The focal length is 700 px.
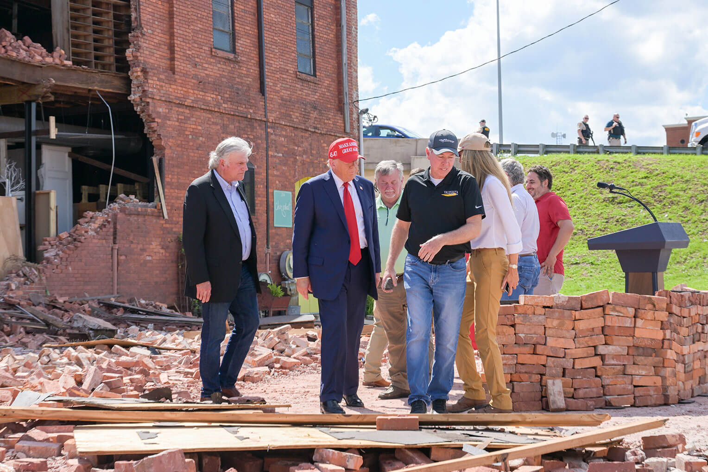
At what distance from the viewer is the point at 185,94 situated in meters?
14.7

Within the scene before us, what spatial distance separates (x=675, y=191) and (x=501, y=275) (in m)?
25.2

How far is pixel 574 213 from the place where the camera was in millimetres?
26984

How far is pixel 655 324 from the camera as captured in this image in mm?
5895

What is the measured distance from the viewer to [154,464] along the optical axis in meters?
3.25

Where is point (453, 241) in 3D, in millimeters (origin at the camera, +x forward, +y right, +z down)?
(4820, 683, 40)

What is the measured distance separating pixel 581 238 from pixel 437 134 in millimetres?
21877

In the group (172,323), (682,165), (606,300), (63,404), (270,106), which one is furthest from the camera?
(682,165)

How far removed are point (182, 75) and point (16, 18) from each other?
4515 mm

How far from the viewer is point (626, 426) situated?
13.1ft

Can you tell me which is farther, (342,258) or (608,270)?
(608,270)

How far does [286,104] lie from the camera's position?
1705 centimetres

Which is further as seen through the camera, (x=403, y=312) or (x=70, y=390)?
(x=403, y=312)

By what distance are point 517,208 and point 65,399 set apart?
3.92m

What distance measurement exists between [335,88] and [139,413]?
15287mm

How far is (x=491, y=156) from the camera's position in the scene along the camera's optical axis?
17.4 feet

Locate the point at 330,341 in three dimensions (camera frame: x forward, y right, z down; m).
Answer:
(5.09, -0.17, 0.76)

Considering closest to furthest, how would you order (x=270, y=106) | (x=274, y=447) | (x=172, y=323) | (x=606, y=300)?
(x=274, y=447), (x=606, y=300), (x=172, y=323), (x=270, y=106)

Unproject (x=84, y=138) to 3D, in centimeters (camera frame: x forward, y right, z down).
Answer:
(1467, -562, -203)

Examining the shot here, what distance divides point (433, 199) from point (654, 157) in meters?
28.6

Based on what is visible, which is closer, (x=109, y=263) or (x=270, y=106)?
(x=109, y=263)

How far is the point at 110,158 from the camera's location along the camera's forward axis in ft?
53.5

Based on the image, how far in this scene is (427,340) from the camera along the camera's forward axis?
4.96m
